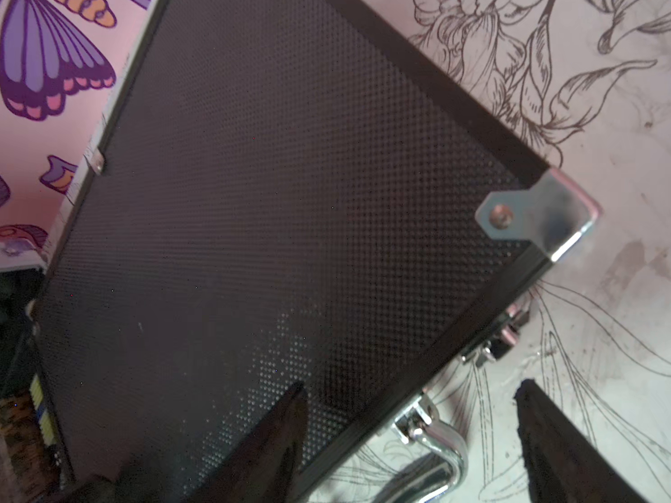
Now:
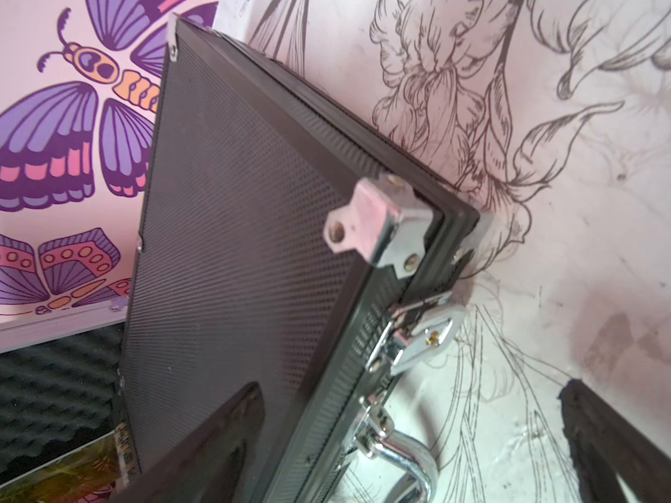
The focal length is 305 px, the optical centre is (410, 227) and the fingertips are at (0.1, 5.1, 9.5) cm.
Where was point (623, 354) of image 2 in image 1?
[636, 274]
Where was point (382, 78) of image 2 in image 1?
[413, 15]
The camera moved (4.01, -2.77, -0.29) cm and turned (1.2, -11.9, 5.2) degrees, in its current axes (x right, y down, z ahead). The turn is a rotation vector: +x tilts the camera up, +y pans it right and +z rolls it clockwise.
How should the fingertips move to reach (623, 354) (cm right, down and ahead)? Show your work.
Match in image 1: (636, 274)
Lens distortion: small
Without the rotation = (636, 274) rotated by (-1.2, 11.9, -5.2) degrees = (760, 263)
Shift in x = 760 - 623 = 137 px
Pixels from centre = 760 - 410 = 350 px
Depth = (focal length · move right - pixels from centre · move ahead) / shift = (305 · 4.01 - 350 · (-0.29)) / 137 = (1223.05 - (-101.5)) / 137 = 1324.55 / 137 = 9.7 cm
Right of the camera ≈ 6.8 cm
Down from the camera ≈ 3.8 cm
Offset = (right, down, depth) - fingertips = (6.8, 3.8, 9.7) - (0.1, 5.1, 9.5) = (6.7, -1.3, 0.2) cm
Is that point where the fingertips would close? no
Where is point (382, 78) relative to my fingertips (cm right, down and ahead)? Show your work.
Match in image 1: (413, 15)
Lens distortion: small
Without the rotation = (413, 15) rotated by (-1.2, 11.9, -5.2) degrees = (458, 19)
Shift in x = 458 - 382 = 76 px
Pixels from centre = 458 - 410 = 48 px
Depth = (focal length · move right - pixels from centre · move ahead) / shift = (305 · 4.01 - 48 · (-0.29)) / 76 = (1223.05 - (-13.92)) / 76 = 1236.97 / 76 = 16.3 cm
Right of the camera ≈ -1.5 cm
Down from the camera ≈ -7.4 cm
Offset = (right, down, depth) - fingertips = (-1.5, -7.4, 16.3) - (0.1, 5.1, 9.5) = (-1.6, -12.5, 6.8) cm
Is that point where the fingertips would close? no
